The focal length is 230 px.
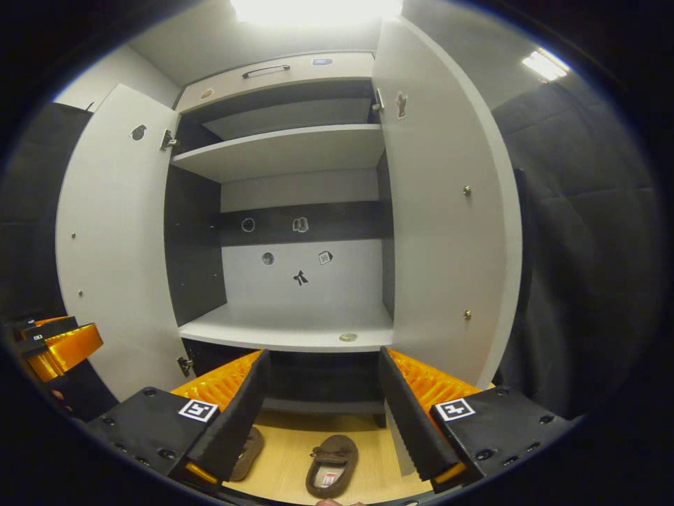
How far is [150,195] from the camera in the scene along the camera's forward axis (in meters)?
0.324

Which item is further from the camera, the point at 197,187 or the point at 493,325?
the point at 197,187

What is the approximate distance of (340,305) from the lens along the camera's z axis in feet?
2.032

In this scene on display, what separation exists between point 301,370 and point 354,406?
0.216m

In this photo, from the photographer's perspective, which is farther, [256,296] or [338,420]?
[256,296]

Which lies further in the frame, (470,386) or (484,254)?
(484,254)

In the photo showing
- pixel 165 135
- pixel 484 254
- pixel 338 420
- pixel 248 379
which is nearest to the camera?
pixel 248 379

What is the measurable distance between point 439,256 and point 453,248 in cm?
3.0

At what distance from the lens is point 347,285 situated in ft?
2.122

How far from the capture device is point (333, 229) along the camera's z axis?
63.4 centimetres

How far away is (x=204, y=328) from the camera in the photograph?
420mm

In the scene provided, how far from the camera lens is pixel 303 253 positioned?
0.642m

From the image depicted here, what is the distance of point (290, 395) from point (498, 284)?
1.768 feet

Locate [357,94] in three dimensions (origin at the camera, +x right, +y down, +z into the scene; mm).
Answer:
(54, -435, 409)

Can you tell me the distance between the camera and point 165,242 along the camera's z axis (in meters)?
0.384

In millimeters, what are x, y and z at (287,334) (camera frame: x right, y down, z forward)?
(-101, 191, 423)

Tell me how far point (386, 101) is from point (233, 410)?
44.4 cm

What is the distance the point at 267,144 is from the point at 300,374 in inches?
26.04

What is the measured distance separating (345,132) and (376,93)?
0.407 feet

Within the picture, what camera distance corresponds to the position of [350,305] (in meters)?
0.617

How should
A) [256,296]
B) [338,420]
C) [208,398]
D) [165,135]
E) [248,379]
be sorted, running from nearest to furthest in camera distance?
[208,398] < [248,379] < [165,135] < [338,420] < [256,296]

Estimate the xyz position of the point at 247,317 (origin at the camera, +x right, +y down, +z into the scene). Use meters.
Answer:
(-0.227, 0.185, 0.513)

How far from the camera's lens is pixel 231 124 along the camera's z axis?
0.489 metres
